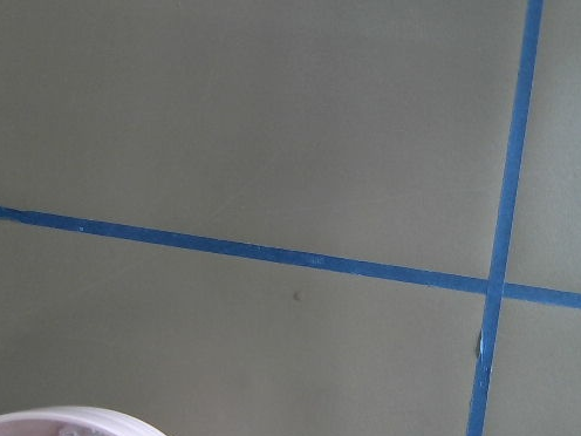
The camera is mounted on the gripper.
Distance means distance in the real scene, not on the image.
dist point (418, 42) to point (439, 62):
0.8 inches.
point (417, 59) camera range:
14.6 inches.
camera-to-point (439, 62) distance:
14.5 inches.
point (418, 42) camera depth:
14.6 inches.
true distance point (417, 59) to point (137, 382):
11.6 inches.
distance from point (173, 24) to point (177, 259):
6.6 inches.
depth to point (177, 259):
15.0 inches.
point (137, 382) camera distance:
15.0 inches.
